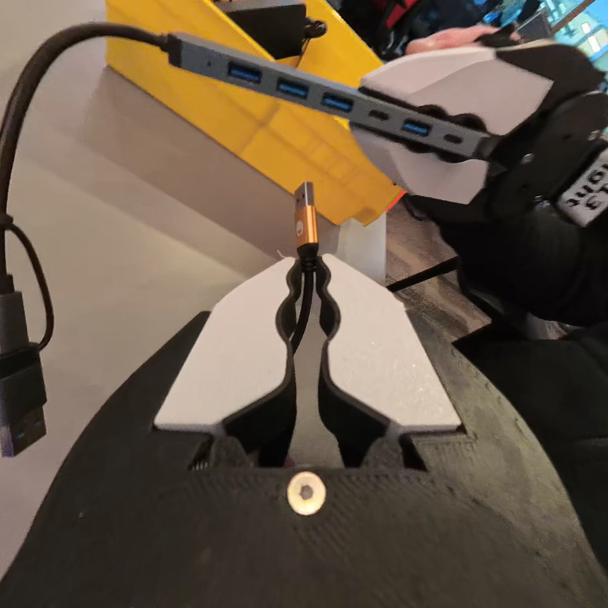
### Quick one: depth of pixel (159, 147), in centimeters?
25.2 centimeters

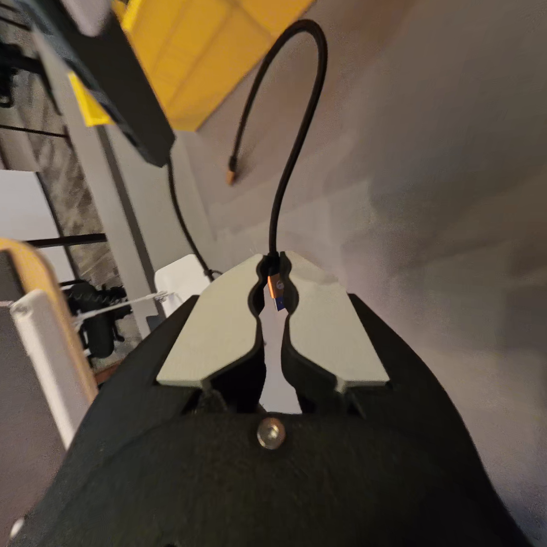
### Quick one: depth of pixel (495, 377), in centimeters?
15.0 centimeters

